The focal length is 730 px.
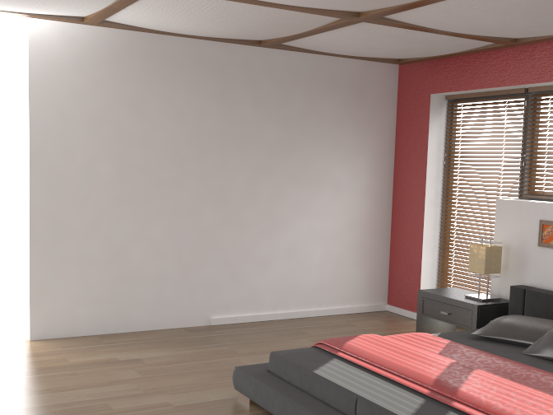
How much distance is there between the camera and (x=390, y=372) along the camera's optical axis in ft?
12.5

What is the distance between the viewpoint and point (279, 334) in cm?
605

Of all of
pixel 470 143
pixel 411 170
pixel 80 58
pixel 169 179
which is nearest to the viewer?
pixel 80 58

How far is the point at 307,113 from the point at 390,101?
94 cm

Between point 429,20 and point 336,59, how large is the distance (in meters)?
2.15

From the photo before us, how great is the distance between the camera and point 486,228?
6295 millimetres

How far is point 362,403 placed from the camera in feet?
11.3

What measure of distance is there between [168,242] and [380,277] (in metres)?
2.24

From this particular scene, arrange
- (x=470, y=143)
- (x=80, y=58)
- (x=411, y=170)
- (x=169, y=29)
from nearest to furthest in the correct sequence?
(x=169, y=29), (x=80, y=58), (x=470, y=143), (x=411, y=170)

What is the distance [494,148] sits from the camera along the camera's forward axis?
20.4ft

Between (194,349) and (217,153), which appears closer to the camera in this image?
(194,349)

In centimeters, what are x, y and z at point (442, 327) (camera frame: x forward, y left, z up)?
(606, -140, -101)

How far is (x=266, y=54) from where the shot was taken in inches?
253

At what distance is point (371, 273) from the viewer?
7.12 meters

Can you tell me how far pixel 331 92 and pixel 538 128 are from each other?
192 cm

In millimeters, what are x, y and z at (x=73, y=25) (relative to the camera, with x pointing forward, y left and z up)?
(5654, 1528, 1372)

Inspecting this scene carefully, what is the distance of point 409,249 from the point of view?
273 inches

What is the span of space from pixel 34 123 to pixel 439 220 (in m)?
3.66

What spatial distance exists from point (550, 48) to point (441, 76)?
1.22m

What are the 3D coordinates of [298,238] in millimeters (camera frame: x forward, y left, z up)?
(6698, -202, -284)

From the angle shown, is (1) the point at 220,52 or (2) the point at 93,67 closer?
(2) the point at 93,67

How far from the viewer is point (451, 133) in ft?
21.9
